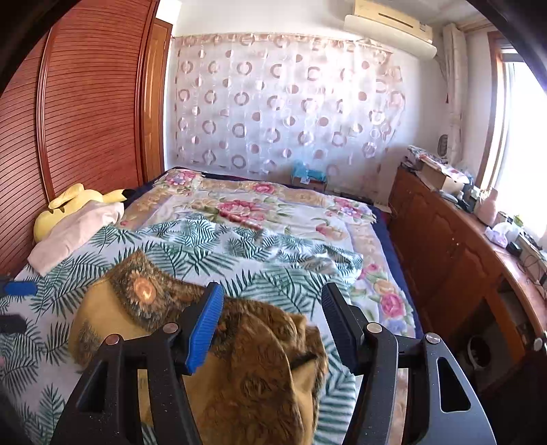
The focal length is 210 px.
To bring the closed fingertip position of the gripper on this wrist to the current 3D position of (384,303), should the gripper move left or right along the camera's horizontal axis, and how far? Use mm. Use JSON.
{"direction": "right", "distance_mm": 390}

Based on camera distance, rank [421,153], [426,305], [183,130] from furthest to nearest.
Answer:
1. [183,130]
2. [421,153]
3. [426,305]

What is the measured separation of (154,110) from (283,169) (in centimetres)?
143.1

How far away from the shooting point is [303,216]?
1070 mm

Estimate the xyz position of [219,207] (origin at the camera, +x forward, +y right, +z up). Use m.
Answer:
(1.046, -0.265, 0.132)

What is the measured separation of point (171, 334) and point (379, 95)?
209.4 cm

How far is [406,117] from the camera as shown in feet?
4.77

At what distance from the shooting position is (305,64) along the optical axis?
1381 mm

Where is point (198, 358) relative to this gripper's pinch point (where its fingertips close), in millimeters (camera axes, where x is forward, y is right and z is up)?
(-60, -30, -13)

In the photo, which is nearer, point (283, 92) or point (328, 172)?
point (283, 92)

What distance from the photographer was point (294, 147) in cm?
181.5

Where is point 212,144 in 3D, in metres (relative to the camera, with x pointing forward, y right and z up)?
(1.884, -0.583, 0.873)

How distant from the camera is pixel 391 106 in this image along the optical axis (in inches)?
56.26

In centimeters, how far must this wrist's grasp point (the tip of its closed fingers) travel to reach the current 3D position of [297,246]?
67.3

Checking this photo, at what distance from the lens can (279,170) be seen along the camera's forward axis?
1.95 metres

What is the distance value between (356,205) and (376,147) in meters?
0.84

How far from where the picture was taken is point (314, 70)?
55.02 inches

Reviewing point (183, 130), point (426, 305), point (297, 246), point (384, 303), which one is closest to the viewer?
point (384, 303)

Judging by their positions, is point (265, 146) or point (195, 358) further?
point (265, 146)

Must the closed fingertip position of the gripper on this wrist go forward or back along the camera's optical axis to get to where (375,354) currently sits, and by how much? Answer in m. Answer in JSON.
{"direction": "back", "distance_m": 0.072}

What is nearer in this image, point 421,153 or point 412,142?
point 421,153

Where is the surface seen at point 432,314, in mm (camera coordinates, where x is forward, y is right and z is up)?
(926, 973, -491)

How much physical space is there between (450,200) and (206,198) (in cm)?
158.0

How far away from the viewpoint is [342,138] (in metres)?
1.69

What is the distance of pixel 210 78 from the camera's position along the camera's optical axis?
153.0 centimetres

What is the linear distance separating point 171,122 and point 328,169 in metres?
1.66

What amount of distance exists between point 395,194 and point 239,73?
6.030 feet
